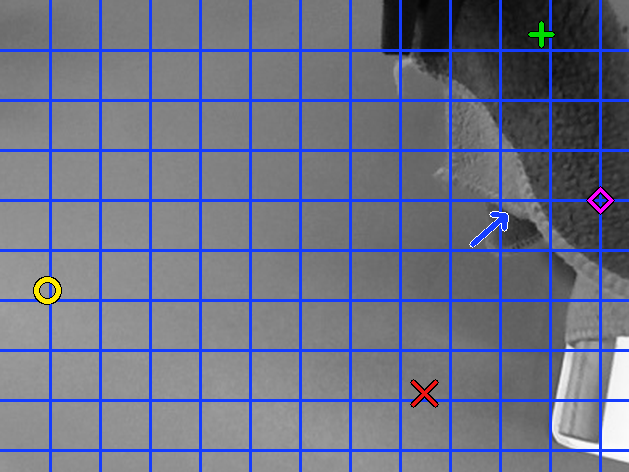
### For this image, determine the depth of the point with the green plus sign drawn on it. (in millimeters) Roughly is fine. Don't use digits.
one hundred forty-three millimetres

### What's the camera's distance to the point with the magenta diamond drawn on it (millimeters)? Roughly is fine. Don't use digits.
one hundred forty-eight millimetres

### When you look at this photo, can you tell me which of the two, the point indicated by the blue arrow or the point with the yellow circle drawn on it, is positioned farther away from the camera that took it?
the point with the yellow circle drawn on it

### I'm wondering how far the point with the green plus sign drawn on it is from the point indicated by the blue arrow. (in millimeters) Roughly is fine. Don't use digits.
one hundred seventy millimetres

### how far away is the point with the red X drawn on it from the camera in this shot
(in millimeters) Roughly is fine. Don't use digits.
three hundred fifty-nine millimetres

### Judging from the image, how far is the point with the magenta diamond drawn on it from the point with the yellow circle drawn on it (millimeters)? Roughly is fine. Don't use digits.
five hundred thirteen millimetres

